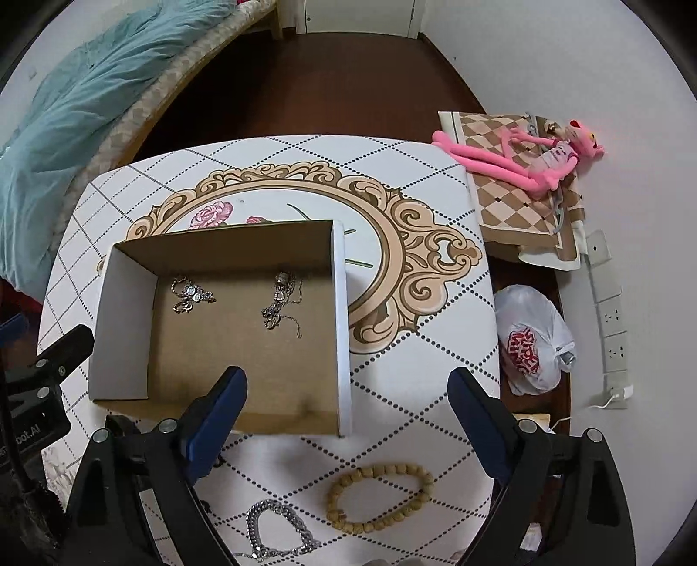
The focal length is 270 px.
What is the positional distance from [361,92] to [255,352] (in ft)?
4.139

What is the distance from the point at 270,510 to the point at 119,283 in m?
0.214

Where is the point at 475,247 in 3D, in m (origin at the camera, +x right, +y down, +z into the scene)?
(0.121, -0.046, 0.230)

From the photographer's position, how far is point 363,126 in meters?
0.892

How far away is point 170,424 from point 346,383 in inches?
3.21

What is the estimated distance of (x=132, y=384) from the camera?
0.523 feet

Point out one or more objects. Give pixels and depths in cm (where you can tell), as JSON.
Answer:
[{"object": "silver chain bracelet", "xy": [275, 531]}, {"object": "white plastic bag", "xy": [532, 340], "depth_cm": 48.1}, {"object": "wooden bead bracelet", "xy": [379, 496]}, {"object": "pink plush toy", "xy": [523, 157], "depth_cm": 56.5}, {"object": "box", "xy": [342, 327], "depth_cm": 13.3}]

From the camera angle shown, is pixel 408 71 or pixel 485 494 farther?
pixel 408 71

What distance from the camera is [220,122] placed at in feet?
2.927

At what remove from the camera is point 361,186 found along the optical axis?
0.246 metres

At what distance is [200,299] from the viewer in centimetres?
20.4

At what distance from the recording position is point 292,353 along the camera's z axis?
196 mm

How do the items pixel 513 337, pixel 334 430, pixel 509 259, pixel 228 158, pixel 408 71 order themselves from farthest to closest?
1. pixel 408 71
2. pixel 509 259
3. pixel 513 337
4. pixel 228 158
5. pixel 334 430

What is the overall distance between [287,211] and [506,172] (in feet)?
1.938

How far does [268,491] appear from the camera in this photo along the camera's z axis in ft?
0.535

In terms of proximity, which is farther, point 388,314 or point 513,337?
point 513,337

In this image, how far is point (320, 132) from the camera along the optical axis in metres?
0.872

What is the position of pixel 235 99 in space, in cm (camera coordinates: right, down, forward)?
(-53.6, -94.8, 95.1)
